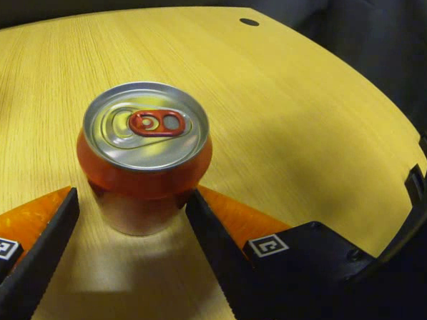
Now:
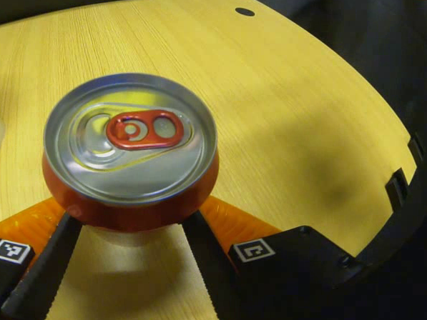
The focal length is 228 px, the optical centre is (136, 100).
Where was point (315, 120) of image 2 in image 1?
[331, 121]
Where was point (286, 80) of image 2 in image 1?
[296, 84]
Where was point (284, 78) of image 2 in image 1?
[294, 82]
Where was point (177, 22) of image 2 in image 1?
[182, 30]
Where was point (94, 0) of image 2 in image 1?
[97, 7]
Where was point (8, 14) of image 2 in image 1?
[9, 17]
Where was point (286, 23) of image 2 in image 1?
[290, 33]
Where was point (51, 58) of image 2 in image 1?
[51, 61]
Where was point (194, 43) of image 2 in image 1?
[200, 48]
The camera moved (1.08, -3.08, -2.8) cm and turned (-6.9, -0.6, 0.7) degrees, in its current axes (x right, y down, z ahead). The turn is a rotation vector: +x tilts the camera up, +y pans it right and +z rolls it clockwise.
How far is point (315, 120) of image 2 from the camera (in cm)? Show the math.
In image 1: (331, 121)
Lens distortion: too large to triangulate
Estimated depth ~ 26.1 cm
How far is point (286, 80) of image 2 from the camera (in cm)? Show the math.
In image 1: (296, 84)
Lens distortion: too large to triangulate
Estimated depth ~ 32.6 cm
